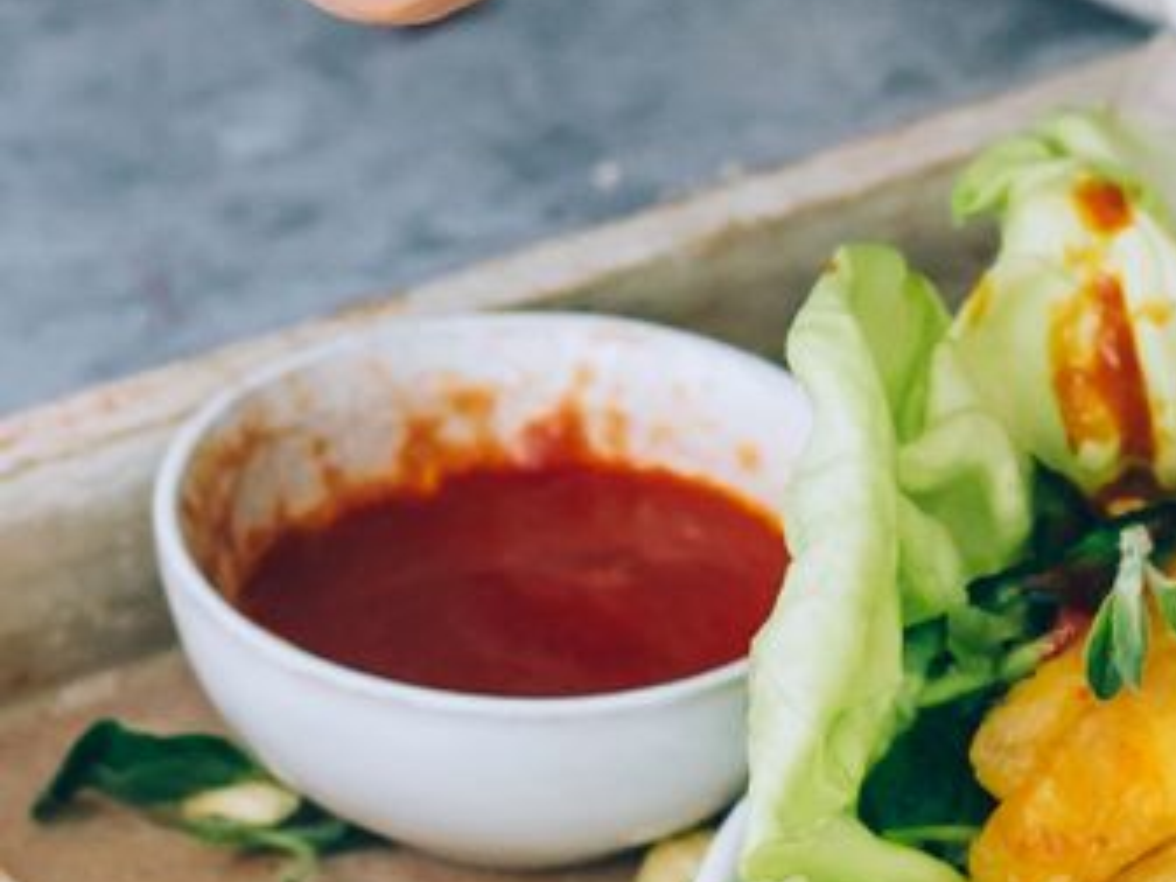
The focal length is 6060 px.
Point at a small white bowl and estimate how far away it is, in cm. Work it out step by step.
Location: (467, 733)
Edge pixels: (159, 547), (740, 663)
Size in the image = √((740 - 159)² + (663 - 547)²) = 592 px
Physical size ≈ 8.5 cm
Distance from the camera = focal length × physical size / size in the image = 6060 × 8.5 / 592 = 87.0 cm
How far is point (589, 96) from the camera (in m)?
1.12
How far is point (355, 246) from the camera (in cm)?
106.1
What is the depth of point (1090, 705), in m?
0.81
